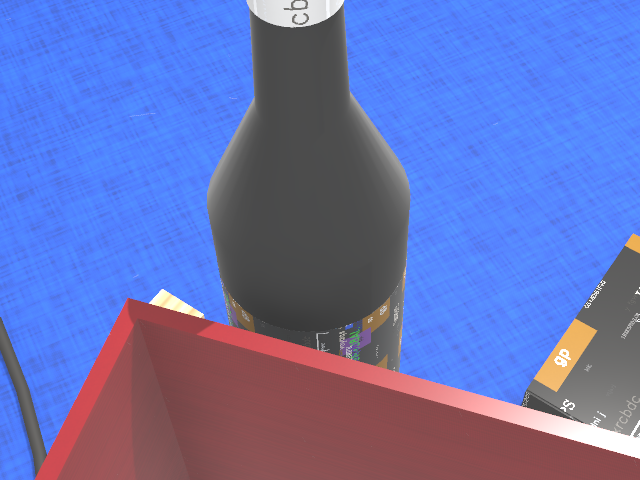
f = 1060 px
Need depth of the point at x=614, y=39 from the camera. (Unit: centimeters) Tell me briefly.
Looks like 70 centimeters.
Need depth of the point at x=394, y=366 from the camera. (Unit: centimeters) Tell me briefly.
Looks like 47 centimeters.
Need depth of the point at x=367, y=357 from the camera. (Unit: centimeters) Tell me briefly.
Looks like 43 centimeters.
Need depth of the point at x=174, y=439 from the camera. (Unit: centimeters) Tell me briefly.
Looks like 47 centimeters.
